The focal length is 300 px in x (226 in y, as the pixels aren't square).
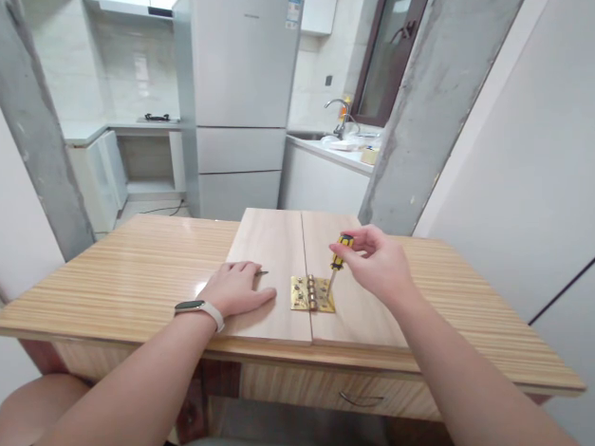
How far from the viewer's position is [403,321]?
0.353m

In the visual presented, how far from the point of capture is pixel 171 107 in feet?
8.043

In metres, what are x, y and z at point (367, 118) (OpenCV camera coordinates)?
(0.521, -1.047, 2.275)

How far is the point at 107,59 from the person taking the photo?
2.202 meters

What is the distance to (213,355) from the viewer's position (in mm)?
427

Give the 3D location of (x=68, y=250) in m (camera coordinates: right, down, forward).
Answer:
(-0.496, 0.079, 0.602)

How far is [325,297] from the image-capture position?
1.737 feet

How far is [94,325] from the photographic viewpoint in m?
0.428

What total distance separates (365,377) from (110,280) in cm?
48.3

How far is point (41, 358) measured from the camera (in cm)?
49.8

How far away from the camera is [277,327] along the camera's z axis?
1.510ft

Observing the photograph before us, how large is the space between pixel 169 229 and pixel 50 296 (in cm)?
32.8

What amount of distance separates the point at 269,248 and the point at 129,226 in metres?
0.391

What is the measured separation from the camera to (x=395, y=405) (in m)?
0.505

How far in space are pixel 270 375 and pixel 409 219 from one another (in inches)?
28.29

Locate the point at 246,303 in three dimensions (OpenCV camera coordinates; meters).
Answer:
(-0.079, 0.164, 0.455)

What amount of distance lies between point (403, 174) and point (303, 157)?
34.26 inches
